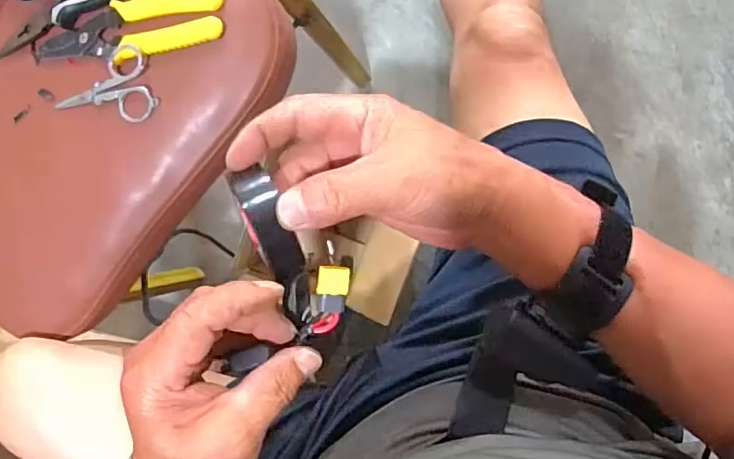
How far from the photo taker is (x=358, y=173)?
0.274 metres

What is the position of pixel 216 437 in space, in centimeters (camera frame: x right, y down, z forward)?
(-7.1, 9.7, 25.1)

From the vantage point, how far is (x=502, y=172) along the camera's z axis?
11.36 inches

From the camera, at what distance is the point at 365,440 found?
1.169ft

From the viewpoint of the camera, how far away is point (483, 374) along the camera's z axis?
0.346 meters

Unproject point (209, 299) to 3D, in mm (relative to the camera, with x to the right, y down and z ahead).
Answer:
(-72, 31, 254)

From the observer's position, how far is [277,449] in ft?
1.440

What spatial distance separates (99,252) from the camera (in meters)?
0.423

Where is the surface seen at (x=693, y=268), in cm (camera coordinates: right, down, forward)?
(18.2, 1.2, 28.1)

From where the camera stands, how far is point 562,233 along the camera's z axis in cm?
28.3

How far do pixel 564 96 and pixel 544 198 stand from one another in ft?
0.906

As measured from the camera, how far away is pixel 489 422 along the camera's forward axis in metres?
0.324

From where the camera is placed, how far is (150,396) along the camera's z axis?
0.795 feet
